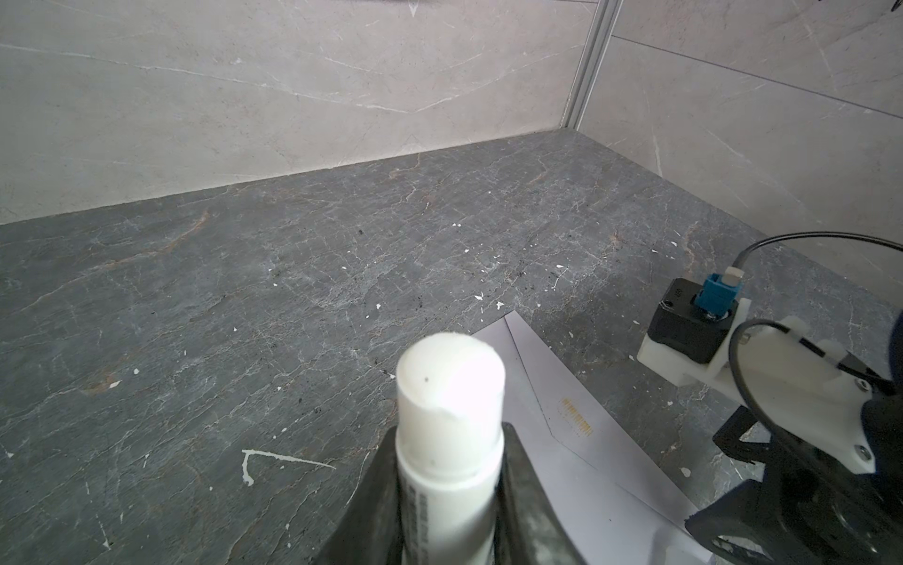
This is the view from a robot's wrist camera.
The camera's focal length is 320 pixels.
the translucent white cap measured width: 2.0 cm
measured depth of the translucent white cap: 5.8 cm
